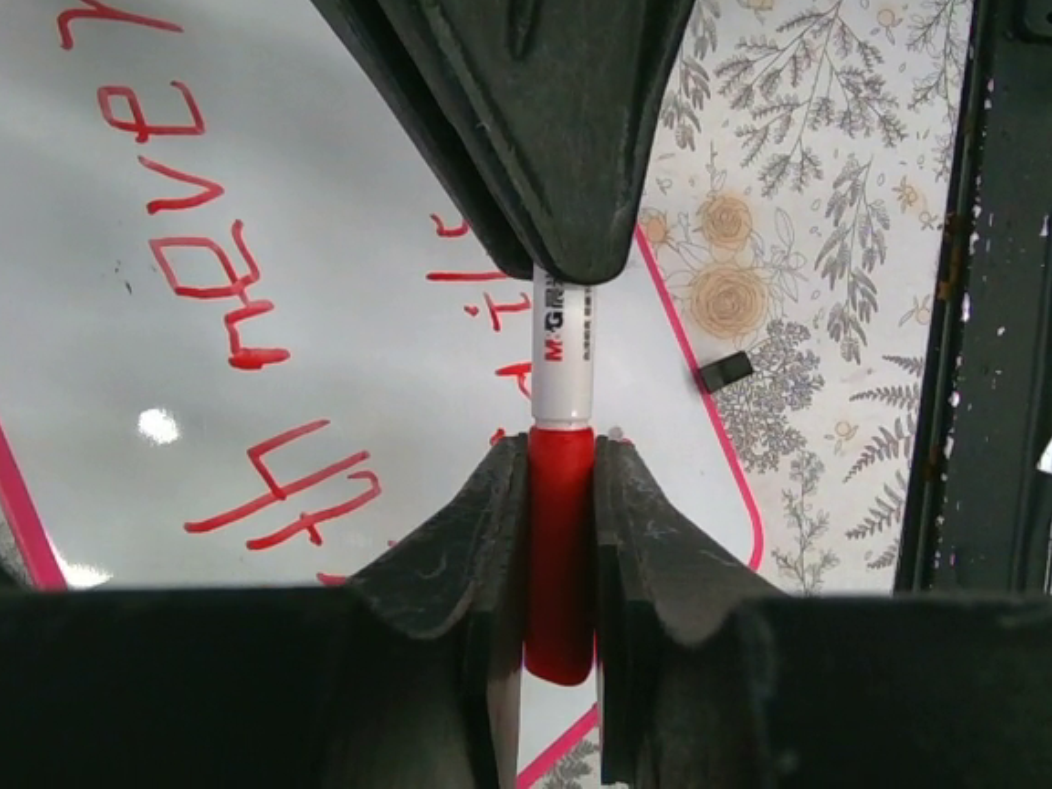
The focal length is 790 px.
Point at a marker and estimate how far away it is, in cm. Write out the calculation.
Position in the image: (559, 592)
Edge pixels: (558, 683), (566, 285)
Apparent size = sqrt((566 - 558)**2 + (683 - 285)**2) = 398 px
True size ~ 6.3 cm
Depth = focal length * true size / apparent size = 790 * 6.3 / 398 = 12.5 cm
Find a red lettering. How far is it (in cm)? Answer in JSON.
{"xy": [97, 11], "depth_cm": 24.2}
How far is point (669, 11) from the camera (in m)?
0.11
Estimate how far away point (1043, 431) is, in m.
0.41
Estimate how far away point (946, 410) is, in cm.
41.4
